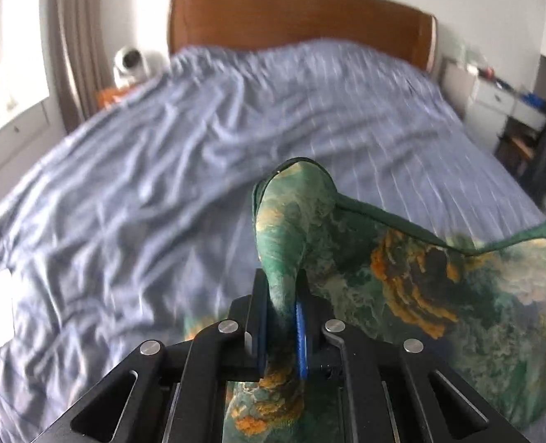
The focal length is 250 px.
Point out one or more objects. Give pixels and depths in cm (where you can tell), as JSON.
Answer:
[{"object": "bed", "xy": [198, 153], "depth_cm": 52.8}, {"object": "large green garment", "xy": [466, 293]}]

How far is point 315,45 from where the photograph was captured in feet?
3.93

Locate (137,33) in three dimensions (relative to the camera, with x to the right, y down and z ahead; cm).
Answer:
(-107.3, -144.1, 138.9)

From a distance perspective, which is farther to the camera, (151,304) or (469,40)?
(469,40)

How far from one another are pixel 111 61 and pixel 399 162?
89.27 inches

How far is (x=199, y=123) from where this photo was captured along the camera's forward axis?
0.65m

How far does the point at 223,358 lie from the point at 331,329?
1.32 inches

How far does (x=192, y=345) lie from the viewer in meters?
0.07

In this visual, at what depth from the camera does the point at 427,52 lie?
1.30 metres

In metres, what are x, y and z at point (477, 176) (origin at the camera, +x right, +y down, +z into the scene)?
(0.581, -0.122, 0.554)

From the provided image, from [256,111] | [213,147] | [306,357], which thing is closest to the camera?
[306,357]

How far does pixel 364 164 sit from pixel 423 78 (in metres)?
1.11

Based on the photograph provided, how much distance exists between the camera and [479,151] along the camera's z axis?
71.3cm

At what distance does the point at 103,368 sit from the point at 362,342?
0.29 m

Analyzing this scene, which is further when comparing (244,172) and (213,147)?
(213,147)

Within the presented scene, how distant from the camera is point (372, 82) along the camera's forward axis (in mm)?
1106

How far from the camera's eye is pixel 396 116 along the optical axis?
846mm

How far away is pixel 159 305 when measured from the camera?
27.3cm
